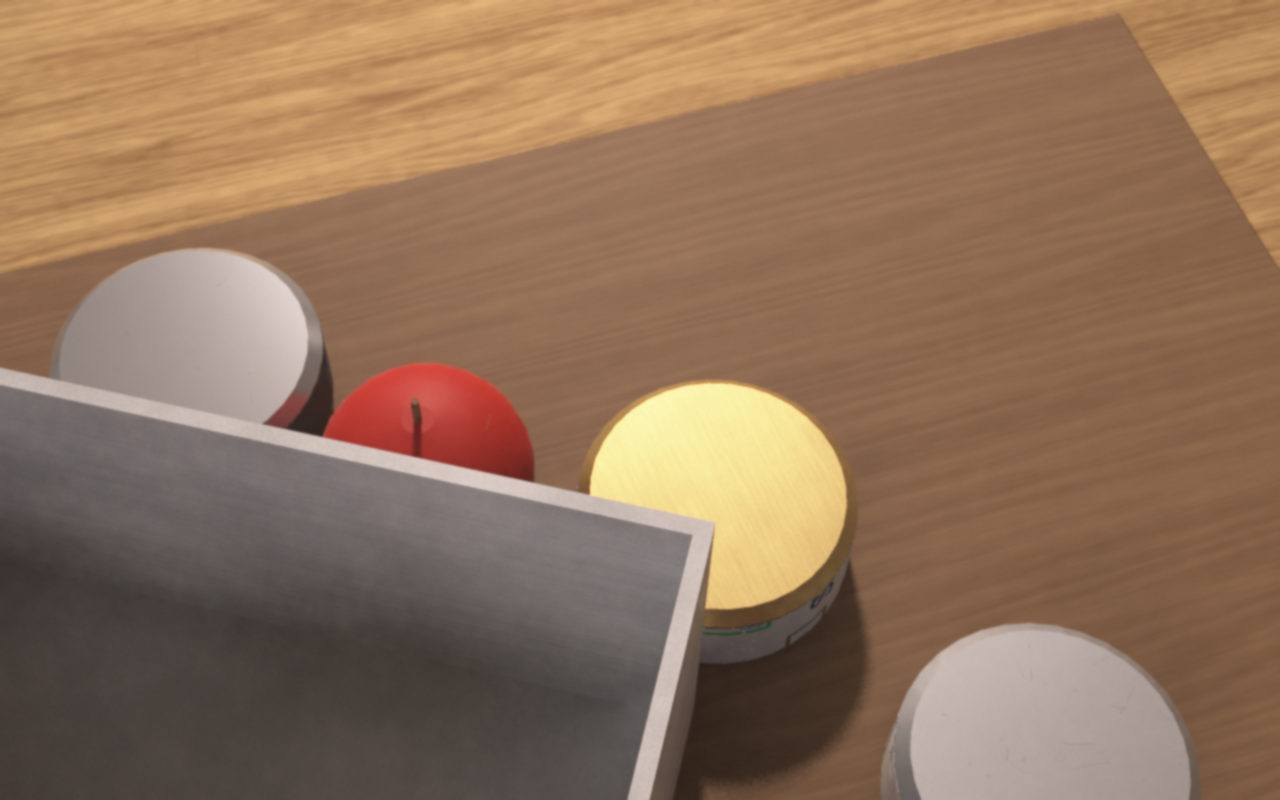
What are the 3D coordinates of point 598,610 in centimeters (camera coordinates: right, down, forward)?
(-1.1, 5.7, 46.8)

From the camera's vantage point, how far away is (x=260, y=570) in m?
0.50

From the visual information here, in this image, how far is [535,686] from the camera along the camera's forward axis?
522 mm

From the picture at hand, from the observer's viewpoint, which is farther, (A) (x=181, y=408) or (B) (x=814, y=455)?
(B) (x=814, y=455)

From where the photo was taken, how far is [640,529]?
0.42 meters

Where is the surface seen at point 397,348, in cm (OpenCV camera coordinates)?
(-8.2, -1.7, 58.9)

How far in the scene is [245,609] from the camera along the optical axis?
1.727 feet

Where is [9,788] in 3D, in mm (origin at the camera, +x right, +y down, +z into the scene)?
(-182, 112, 503)

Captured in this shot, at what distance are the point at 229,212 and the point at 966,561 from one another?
3.603ft

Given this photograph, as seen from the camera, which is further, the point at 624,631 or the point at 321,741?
the point at 321,741

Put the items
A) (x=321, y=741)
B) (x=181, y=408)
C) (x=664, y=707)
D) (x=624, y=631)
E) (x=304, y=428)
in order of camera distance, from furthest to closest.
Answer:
(x=304, y=428) > (x=321, y=741) > (x=624, y=631) > (x=181, y=408) > (x=664, y=707)

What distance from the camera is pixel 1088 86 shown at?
25.85 inches

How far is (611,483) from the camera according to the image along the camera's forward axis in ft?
1.72

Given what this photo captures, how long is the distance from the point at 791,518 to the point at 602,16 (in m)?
1.21

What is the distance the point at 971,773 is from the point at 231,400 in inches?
9.71

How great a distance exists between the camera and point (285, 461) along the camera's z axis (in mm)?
436

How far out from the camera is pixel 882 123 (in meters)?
0.65

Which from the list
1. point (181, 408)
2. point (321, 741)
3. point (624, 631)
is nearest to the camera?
point (181, 408)

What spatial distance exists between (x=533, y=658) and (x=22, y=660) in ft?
0.51

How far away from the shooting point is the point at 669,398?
0.54 meters

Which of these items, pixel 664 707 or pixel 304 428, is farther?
pixel 304 428

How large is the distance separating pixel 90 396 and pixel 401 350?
16.3 cm

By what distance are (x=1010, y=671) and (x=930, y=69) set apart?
26.2cm
